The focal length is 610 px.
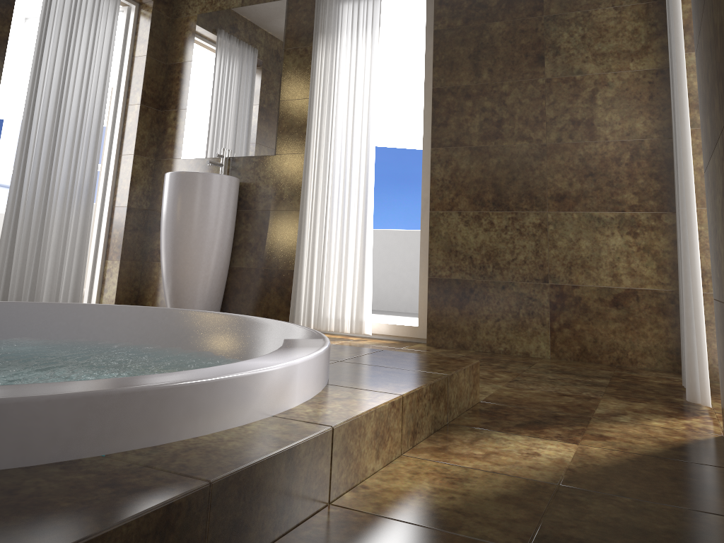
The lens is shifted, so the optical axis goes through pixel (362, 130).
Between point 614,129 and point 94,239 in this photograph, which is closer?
point 614,129

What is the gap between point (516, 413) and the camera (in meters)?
1.79

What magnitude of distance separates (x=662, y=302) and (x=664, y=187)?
21.1 inches

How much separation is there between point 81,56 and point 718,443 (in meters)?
3.70

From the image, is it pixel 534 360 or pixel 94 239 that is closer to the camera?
pixel 534 360

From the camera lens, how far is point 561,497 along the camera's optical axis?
3.72 feet

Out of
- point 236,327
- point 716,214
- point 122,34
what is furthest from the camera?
point 122,34

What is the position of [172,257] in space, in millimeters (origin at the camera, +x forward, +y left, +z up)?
(3574, 1110, -737)

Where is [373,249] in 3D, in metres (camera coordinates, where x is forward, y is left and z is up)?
(6.27, -0.12, -1.21)

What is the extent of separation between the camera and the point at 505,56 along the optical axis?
3.40 meters

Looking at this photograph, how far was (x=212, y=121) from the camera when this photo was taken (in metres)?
4.20

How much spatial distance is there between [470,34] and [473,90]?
34 centimetres

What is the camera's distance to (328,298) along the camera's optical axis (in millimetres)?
3498

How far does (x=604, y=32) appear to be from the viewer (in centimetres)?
319

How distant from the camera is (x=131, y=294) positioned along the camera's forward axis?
4103mm

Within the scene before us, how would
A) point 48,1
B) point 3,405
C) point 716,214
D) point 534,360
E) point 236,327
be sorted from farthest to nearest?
point 48,1
point 534,360
point 236,327
point 716,214
point 3,405

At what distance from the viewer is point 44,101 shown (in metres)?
3.53

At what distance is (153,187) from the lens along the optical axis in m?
4.31

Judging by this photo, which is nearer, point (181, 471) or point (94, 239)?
point (181, 471)

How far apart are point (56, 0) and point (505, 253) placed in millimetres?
2971

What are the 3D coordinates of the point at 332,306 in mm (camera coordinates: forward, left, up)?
(3488, 167, -1002)

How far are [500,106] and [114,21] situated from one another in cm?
255

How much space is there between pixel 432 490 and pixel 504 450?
13.8 inches
